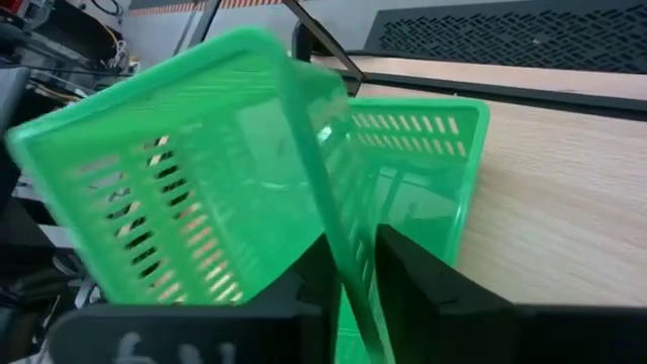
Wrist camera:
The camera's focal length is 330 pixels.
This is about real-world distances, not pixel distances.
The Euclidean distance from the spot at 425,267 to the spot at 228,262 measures 0.13 m.
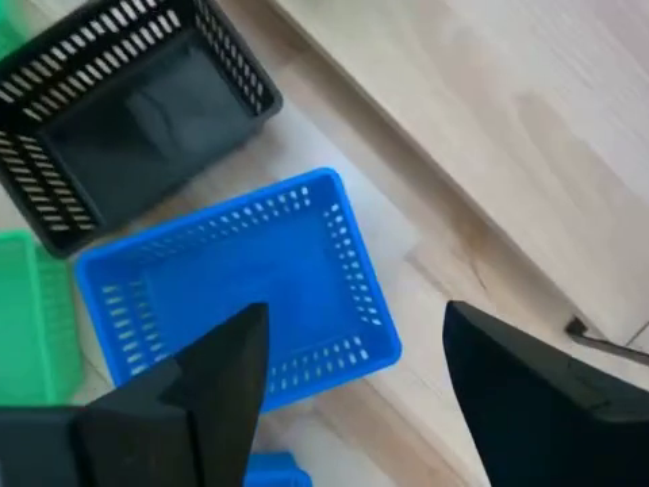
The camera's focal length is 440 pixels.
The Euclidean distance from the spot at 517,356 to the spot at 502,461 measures 0.02 m.
